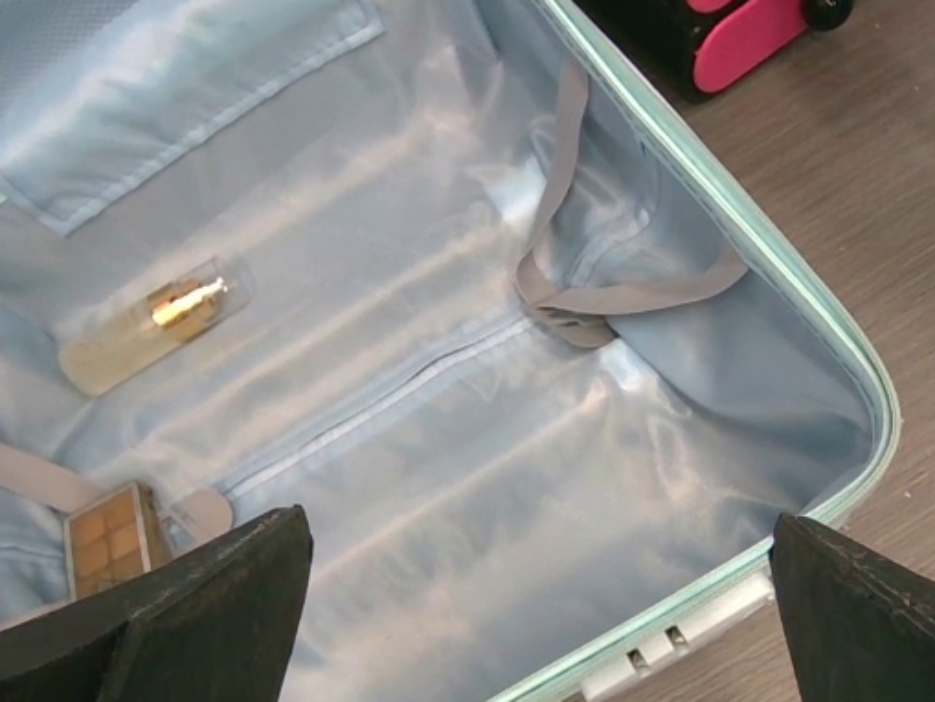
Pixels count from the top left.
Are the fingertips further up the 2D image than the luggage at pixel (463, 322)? no
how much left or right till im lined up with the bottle left by 23.2 centimeters
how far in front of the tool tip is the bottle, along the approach roughly 30.1 centimeters
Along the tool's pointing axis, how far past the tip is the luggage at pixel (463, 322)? roughly 27.0 centimeters
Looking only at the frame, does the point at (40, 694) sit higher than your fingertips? no
